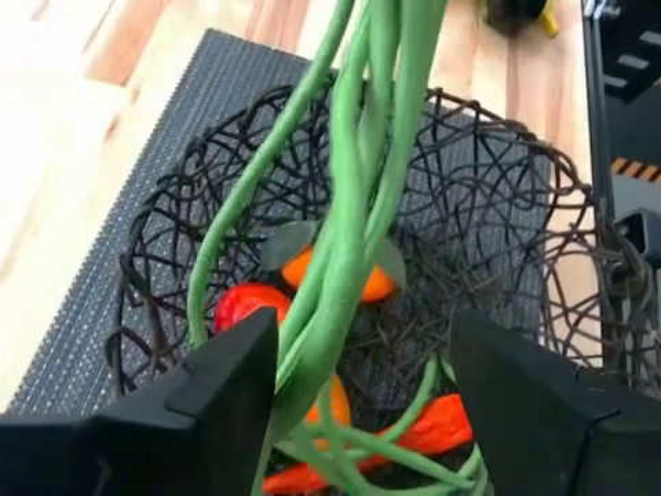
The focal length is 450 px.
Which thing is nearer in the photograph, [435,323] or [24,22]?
[435,323]

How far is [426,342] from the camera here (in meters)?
0.333

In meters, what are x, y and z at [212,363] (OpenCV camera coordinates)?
(-0.019, 0.019, 0.073)

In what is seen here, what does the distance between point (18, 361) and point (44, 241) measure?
0.285ft

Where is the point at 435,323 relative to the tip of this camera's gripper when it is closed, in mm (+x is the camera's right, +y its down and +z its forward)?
(70, 38, 231)

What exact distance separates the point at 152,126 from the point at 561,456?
0.391 m

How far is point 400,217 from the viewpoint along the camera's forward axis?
1.252ft

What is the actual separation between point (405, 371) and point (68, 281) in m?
0.252

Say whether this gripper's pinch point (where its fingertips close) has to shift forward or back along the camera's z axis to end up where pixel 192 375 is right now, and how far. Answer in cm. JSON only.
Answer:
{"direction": "back", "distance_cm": 4.1}

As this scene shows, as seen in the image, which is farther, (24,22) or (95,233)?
(24,22)

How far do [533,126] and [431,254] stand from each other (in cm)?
20.4

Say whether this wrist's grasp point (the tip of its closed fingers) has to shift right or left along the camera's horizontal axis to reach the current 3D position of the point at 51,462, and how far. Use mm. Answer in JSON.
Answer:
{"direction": "left", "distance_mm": 32}

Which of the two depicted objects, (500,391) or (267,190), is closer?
(500,391)

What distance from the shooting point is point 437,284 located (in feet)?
1.178

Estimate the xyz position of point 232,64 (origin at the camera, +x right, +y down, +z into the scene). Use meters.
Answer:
(-0.093, -0.173, 0.420)

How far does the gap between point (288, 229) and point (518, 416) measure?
25.4cm

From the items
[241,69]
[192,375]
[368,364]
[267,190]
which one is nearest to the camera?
[192,375]

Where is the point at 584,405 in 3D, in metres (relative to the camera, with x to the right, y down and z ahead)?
(0.035, 0.022, 0.060)

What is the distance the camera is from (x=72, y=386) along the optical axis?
29.5 cm

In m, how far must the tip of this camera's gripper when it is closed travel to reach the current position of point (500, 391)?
0.037

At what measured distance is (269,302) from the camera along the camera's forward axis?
0.282m

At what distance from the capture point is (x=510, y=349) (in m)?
0.079

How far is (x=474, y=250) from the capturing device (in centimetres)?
38.0

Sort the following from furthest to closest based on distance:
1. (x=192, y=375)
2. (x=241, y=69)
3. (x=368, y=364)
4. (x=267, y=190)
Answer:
(x=241, y=69) > (x=267, y=190) > (x=368, y=364) > (x=192, y=375)

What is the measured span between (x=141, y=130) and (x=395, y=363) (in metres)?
0.282

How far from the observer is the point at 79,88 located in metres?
0.381

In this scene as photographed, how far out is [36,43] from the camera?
0.390 m
